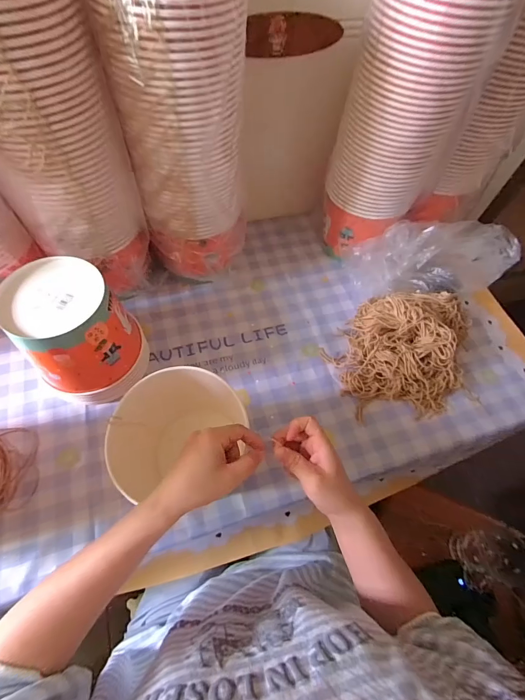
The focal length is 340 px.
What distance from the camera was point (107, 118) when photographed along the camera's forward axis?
1.303ft

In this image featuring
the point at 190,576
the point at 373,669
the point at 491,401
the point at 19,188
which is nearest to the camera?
the point at 373,669

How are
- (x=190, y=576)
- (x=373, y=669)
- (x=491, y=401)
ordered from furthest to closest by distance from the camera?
(x=491, y=401) → (x=190, y=576) → (x=373, y=669)

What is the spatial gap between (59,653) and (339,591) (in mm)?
395

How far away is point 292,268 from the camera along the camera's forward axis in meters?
0.70

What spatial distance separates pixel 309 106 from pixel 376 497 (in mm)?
835

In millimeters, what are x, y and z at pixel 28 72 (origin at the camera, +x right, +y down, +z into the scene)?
(-222, -264, 319)

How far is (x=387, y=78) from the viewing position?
430 millimetres

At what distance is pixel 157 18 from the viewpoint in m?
0.31

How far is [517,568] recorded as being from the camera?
0.68 m

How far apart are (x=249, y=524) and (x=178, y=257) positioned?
1.510 ft

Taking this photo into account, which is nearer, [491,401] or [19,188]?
[19,188]

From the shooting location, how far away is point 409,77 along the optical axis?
418mm

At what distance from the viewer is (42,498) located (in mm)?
467

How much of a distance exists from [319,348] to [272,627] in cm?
40.8

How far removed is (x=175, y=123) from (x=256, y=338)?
344 millimetres

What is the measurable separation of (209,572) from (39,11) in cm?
70.5

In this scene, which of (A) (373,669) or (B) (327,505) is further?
(B) (327,505)

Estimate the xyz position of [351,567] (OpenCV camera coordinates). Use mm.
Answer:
(105, 257, 396)

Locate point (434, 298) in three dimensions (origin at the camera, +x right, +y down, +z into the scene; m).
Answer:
(0.313, -0.093, 0.609)

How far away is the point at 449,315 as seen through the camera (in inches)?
23.85

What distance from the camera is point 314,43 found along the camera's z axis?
49.9 cm

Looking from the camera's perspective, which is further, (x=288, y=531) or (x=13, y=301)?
(x=288, y=531)
